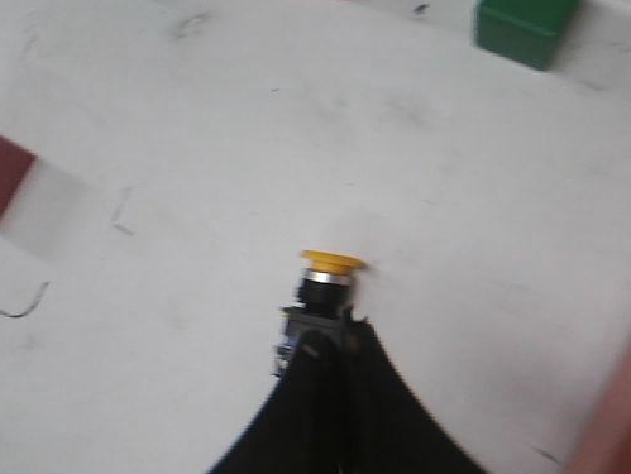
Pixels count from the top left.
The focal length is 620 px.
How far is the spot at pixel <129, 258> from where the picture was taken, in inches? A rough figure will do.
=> That's 17 inches.
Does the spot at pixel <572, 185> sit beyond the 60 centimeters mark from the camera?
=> no
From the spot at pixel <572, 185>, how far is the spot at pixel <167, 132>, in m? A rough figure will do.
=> Straight line: 0.27 meters.
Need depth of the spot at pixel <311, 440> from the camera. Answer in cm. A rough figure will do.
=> 8 centimeters, roughly.
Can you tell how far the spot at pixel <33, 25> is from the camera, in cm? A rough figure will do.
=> Roughly 47 centimeters from the viewpoint.
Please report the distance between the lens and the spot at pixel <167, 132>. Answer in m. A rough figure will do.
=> 0.43 meters or so.
